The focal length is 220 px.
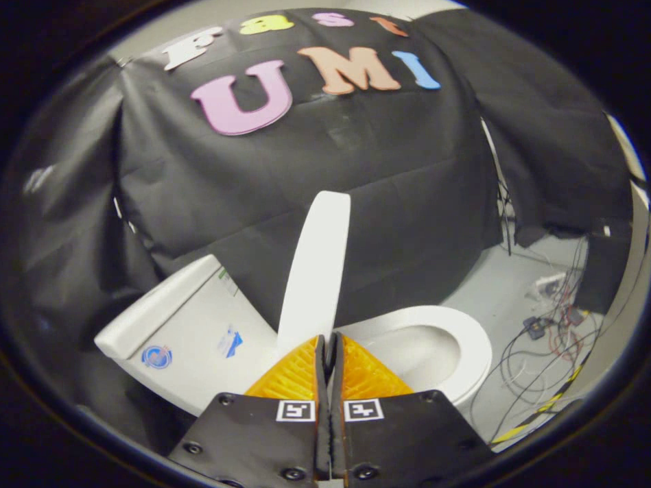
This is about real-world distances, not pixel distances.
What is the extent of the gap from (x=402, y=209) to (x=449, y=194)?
237mm

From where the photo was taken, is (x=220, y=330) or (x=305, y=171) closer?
(x=220, y=330)

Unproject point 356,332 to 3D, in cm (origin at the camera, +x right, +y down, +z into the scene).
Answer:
(6.6, 21.9, 44.5)

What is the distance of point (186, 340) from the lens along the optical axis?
0.27 meters

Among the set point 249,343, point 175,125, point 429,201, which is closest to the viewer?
point 249,343

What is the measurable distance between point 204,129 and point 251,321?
2.090 feet

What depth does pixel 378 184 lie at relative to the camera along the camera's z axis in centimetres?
67.2

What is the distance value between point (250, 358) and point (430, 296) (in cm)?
75.5

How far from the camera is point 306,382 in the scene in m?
0.08

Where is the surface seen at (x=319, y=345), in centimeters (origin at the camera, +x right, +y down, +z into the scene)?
(-0.4, 6.8, 11.8)

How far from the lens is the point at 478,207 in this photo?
0.82m

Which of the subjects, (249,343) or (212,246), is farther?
(212,246)

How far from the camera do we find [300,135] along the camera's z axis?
58.8cm

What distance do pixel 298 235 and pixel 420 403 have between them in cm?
62.7

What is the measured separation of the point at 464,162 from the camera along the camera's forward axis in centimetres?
73.9

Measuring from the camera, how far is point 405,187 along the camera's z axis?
2.279ft

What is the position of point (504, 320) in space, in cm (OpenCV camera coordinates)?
(65.6, 31.5, 58.2)

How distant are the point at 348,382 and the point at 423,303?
34.87 inches

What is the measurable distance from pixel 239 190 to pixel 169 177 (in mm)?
246

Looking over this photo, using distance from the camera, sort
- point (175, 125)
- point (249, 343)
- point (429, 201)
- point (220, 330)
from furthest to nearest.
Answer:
point (429, 201) → point (175, 125) → point (249, 343) → point (220, 330)

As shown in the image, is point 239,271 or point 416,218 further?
point 416,218

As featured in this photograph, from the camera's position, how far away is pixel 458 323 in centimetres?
33.0

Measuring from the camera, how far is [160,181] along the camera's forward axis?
52.8 cm
